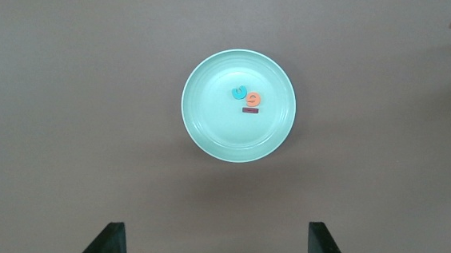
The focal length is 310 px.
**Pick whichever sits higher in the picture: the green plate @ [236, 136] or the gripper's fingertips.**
In the picture, the green plate @ [236, 136] appears higher than the gripper's fingertips.

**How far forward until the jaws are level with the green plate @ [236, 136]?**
39.4 cm along the approach axis.

